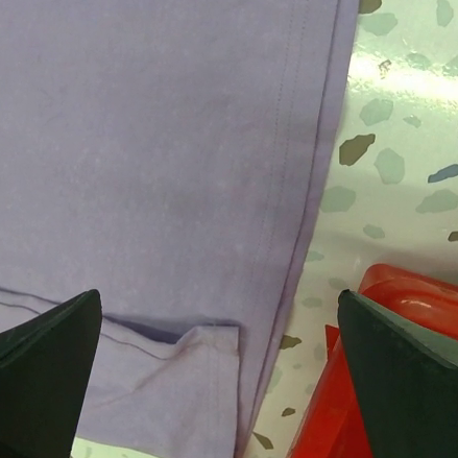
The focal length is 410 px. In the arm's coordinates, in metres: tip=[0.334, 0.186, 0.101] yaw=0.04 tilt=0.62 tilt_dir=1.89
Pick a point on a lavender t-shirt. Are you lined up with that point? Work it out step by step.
Lavender t-shirt: pixel (88, 150)
Going straight down, the gripper lands at: (250, 238)
Error right in the image ≈ -0.094 m
Error up in the image ≈ 0.049 m
Image right, in the arm's axes = (cos(yaw), sin(yaw)) = (cos(0.04), sin(0.04)) = (0.999, 0.040)
Image up, in the arm's axes = (-sin(yaw), cos(yaw)) = (-0.040, 0.999)
Move = error right × image right + error up × image up = -0.094 × (0.999, 0.040) + 0.049 × (-0.040, 0.999) = (-0.096, 0.045) m
Goal = tip + move = (0.334, 0.186) + (-0.096, 0.045) = (0.238, 0.231) m
Distance to move = √((-0.096)² + 0.045²) = 0.106 m
Lined up (within 0.02 m)? 0.106 ≥ 0.02, so no
